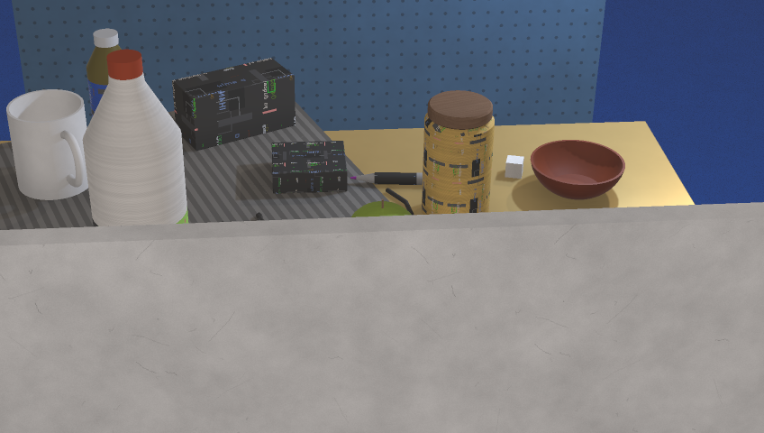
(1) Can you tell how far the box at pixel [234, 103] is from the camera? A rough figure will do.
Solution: About 159 centimeters.
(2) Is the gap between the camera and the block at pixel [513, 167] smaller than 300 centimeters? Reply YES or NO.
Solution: YES.
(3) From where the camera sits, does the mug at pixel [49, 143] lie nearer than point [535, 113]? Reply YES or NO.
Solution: YES.
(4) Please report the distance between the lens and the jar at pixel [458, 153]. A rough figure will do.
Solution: About 139 centimeters.
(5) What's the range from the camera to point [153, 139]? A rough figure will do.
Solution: About 110 centimeters.
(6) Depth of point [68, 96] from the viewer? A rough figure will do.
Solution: About 150 centimeters.
